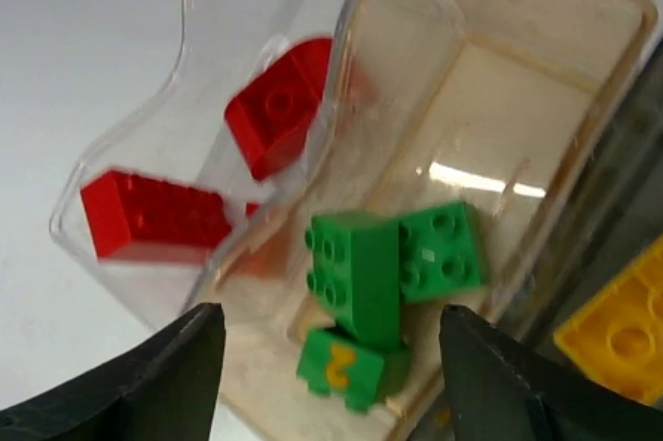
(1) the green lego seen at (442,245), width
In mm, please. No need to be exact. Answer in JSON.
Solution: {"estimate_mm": 28}
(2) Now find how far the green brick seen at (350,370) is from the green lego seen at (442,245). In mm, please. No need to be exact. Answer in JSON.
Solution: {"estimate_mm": 54}
